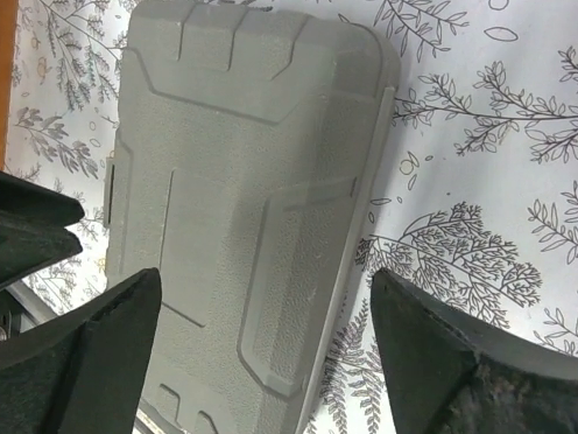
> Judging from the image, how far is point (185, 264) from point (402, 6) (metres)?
0.139
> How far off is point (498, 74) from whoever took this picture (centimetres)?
16.9
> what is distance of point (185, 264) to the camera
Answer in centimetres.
20.0
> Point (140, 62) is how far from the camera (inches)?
7.8
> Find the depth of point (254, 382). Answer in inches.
7.5
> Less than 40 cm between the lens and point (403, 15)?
yes
